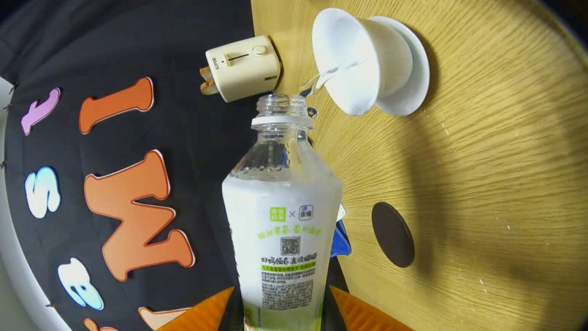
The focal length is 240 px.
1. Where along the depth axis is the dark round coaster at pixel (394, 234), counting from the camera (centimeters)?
Maybe 24.2 cm.
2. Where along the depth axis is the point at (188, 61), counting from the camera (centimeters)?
Maybe 62.2 cm.
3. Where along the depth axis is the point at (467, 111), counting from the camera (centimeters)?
Maybe 10.4 cm.
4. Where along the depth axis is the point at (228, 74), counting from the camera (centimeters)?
Maybe 46.4 cm.
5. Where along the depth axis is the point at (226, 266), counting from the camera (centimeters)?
Maybe 54.2 cm.
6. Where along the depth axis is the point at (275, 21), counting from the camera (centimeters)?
Maybe 38.9 cm.
